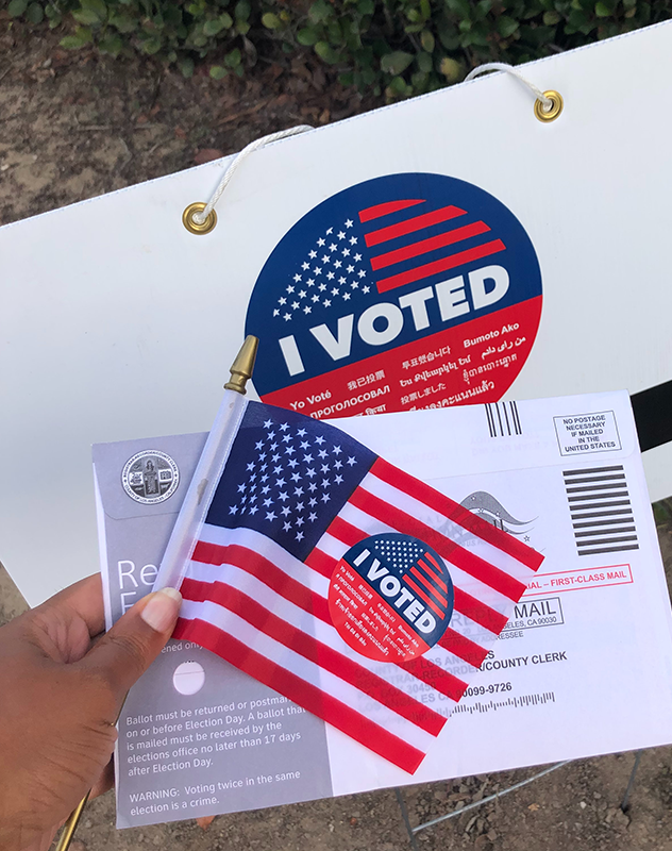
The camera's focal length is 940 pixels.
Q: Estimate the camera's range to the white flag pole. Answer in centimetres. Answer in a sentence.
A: That's 38.2 cm.
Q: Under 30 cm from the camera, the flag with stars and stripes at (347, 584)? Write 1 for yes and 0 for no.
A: 0
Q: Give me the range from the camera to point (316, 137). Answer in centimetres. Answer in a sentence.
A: It's 47.9 cm away.
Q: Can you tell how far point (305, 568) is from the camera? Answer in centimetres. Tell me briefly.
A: 38.7 cm, roughly.
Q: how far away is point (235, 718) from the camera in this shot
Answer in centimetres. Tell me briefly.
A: Looks like 37.5 cm.
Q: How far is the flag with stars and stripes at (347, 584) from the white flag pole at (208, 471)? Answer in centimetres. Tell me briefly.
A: Roughly 7.3 cm.
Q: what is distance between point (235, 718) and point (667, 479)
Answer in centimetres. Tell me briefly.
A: Roughly 28.9 cm in a straight line.
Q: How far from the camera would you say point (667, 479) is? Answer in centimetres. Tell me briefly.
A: About 53.0 cm from the camera.
